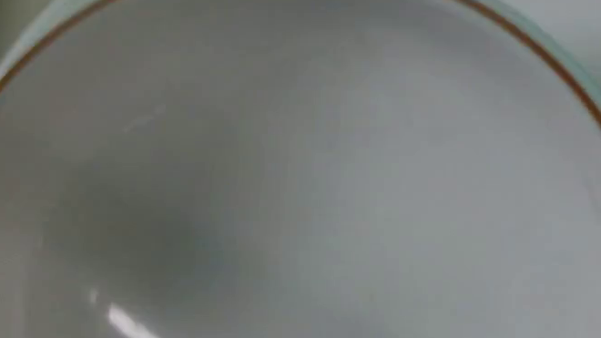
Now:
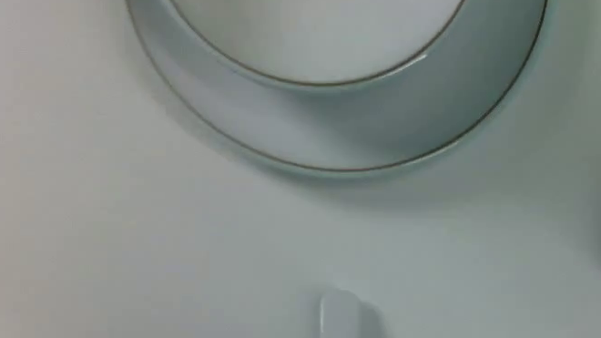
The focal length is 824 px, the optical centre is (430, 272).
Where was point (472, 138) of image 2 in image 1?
out of view
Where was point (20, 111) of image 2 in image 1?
out of view
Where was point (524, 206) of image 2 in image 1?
out of view
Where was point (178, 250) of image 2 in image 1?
out of view
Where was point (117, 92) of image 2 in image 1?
out of view
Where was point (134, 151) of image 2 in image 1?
out of view
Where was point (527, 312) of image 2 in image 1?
out of view
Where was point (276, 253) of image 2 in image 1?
out of view
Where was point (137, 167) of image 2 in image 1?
out of view
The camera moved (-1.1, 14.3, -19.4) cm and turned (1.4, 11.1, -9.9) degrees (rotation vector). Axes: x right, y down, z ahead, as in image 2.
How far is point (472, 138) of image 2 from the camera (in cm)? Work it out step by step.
Same point in image 1: out of view, so can't triangulate
Depth ~ 37.4 cm
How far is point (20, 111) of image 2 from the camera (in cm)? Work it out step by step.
Same point in image 1: out of view, so can't triangulate
Depth ~ 35.4 cm
